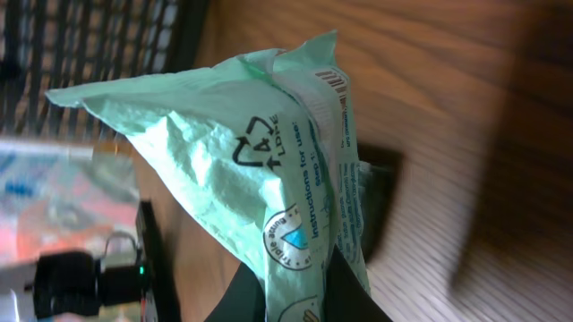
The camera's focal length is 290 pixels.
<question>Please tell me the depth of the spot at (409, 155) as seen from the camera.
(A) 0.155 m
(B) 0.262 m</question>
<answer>A</answer>
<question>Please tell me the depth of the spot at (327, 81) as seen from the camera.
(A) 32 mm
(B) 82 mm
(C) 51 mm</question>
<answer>B</answer>
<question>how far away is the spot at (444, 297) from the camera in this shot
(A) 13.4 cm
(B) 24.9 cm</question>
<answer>A</answer>
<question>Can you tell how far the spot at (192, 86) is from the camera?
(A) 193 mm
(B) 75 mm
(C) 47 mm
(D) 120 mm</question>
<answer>B</answer>
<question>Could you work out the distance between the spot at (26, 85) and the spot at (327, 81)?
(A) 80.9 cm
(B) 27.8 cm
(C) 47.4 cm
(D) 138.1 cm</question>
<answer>C</answer>
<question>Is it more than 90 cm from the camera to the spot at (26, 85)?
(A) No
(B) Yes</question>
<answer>A</answer>
